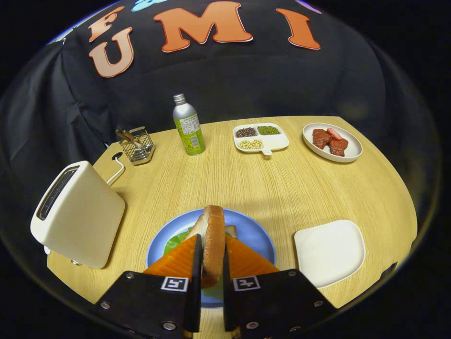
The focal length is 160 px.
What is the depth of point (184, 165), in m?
0.428
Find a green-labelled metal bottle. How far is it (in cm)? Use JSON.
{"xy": [188, 126], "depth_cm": 38.4}
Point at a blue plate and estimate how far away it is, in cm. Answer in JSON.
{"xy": [255, 233], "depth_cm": 23.0}
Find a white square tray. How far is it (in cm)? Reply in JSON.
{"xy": [328, 251], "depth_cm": 17.3}
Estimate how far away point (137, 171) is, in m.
0.445
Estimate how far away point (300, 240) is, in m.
0.207
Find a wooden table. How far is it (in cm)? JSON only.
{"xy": [236, 181], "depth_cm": 34.9}
